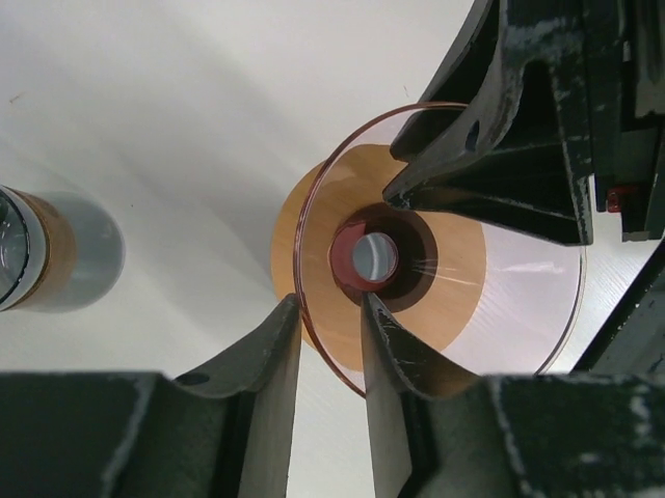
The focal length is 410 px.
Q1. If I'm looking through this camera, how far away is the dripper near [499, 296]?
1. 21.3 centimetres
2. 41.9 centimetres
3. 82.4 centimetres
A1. 1.

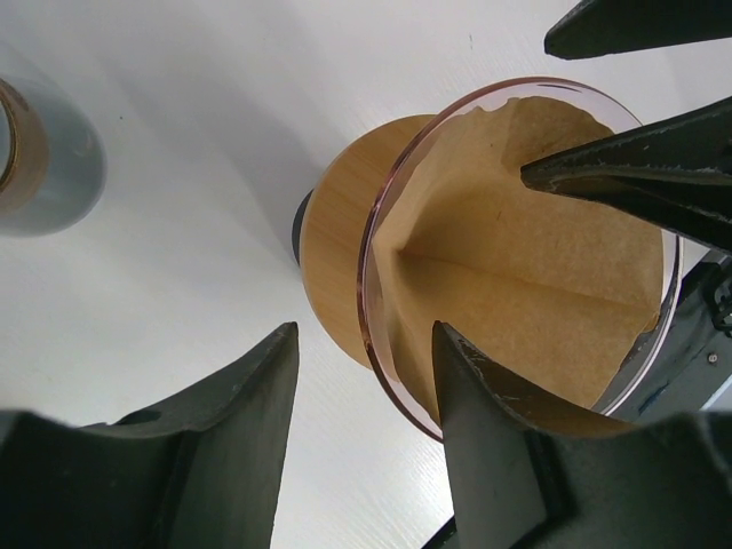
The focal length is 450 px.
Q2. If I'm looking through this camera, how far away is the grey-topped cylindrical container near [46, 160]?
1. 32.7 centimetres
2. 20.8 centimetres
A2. 2.

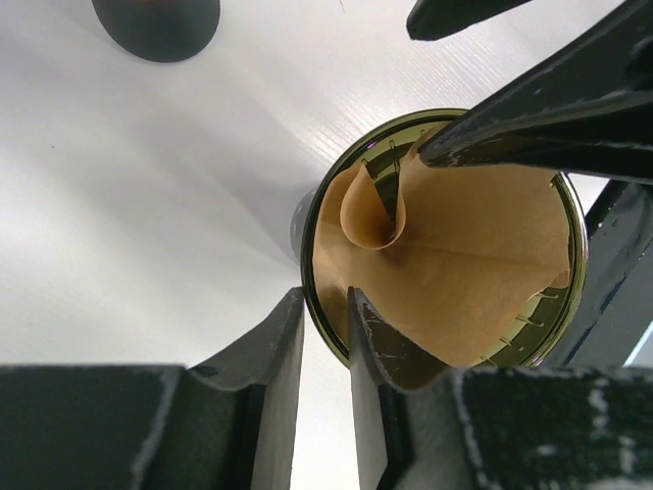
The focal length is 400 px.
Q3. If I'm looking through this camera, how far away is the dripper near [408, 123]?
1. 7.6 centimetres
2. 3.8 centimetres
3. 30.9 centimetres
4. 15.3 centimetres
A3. 4.

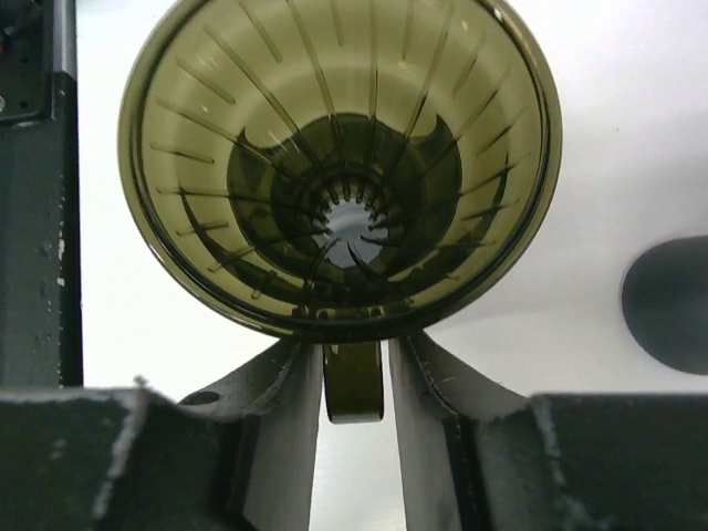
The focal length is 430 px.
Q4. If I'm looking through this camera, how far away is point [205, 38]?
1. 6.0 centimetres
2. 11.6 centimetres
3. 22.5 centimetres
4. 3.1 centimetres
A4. 2.

